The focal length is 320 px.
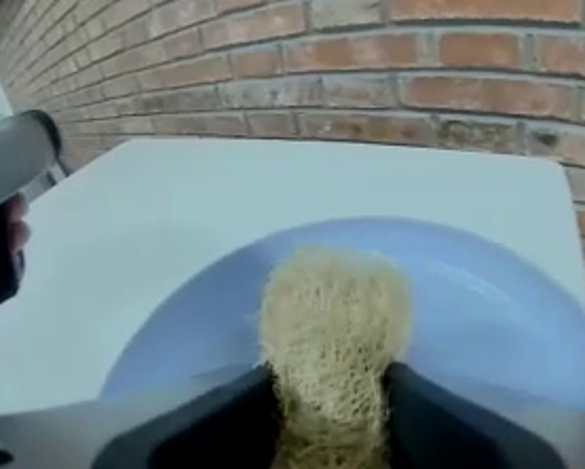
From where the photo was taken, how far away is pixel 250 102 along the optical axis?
58.6 centimetres

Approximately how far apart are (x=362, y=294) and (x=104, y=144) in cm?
132.1

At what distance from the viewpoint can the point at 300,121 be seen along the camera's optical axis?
550 mm

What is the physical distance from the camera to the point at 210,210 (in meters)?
0.36

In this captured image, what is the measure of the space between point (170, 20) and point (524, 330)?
75.2cm

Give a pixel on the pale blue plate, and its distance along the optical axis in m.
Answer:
[516, 303], 0.157 m

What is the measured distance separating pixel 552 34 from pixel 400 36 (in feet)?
0.63

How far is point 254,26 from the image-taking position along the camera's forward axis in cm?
47.1

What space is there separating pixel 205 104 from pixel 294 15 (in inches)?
12.25

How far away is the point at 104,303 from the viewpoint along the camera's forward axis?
286 mm

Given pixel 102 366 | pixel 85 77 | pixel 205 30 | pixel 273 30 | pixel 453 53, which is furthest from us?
pixel 85 77

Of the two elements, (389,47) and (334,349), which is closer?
(334,349)

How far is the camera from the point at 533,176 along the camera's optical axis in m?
0.26

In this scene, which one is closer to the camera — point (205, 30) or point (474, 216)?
point (474, 216)

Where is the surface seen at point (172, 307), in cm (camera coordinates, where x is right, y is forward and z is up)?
(-7.6, 19.7, -4.6)

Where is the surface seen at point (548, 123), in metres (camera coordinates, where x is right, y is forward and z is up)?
(0.328, 0.320, 0.140)

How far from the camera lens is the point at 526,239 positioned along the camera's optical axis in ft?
0.69

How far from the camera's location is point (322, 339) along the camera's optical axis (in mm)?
96
